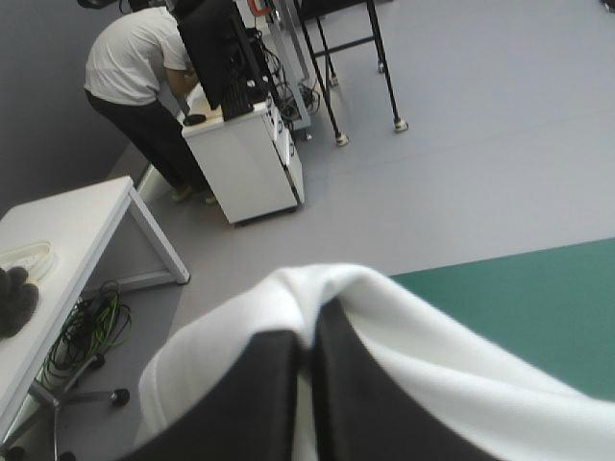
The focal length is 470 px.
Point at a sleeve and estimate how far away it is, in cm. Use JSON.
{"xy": [174, 50], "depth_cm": 225.6}
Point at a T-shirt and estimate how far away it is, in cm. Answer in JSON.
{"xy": [141, 43], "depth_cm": 222.3}
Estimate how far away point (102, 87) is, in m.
2.29
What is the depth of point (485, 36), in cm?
360.1
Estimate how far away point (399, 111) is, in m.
3.14
